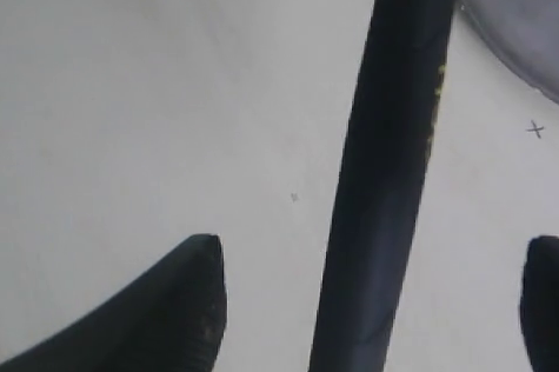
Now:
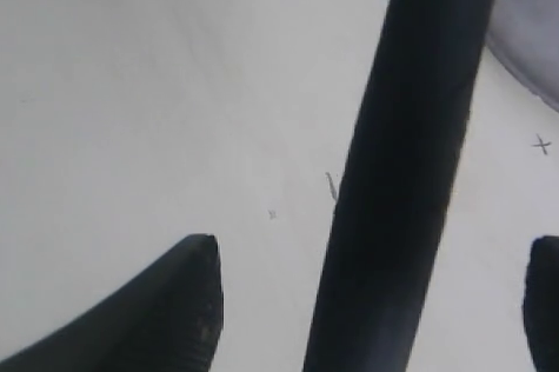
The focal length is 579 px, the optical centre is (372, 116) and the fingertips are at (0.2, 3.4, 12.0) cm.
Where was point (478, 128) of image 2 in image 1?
[473, 114]
